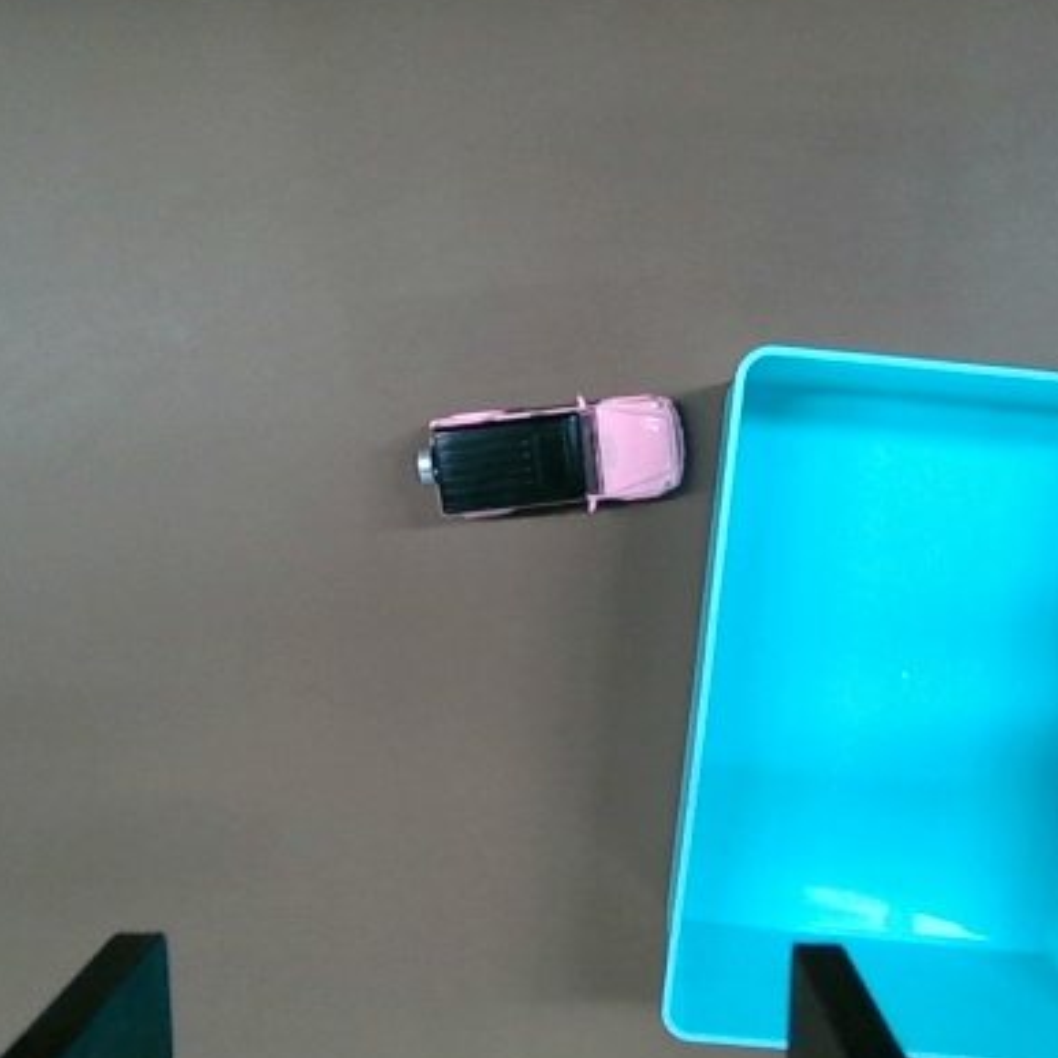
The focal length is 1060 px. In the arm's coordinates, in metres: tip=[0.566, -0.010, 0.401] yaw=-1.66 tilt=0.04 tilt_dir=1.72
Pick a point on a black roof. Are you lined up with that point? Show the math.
Black roof: pixel (493, 463)
Going straight down, the gripper lands at: (563, 591)
Gap right in the picture ≈ -0.031 m
Gap up in the picture ≈ 0.069 m
Picture right, in the arm's axes = (cos(yaw), sin(yaw)) = (cos(-1.66), sin(-1.66)) = (-0.089, -0.996)
Picture up, in the arm's axes = (-sin(yaw), cos(yaw)) = (0.996, -0.089)
Move = gap right · picture right + gap up · picture up = -0.031 · (-0.089, -0.996) + 0.069 · (0.996, -0.089) = (0.071, 0.025) m
Target = tip + move = (0.566, -0.010) + (0.071, 0.025) = (0.637, 0.015) m
Distance to move = √(0.071² + 0.025²) = 0.075 m
Lined up (within 0.02 m)? 0.075 ≥ 0.02, so no
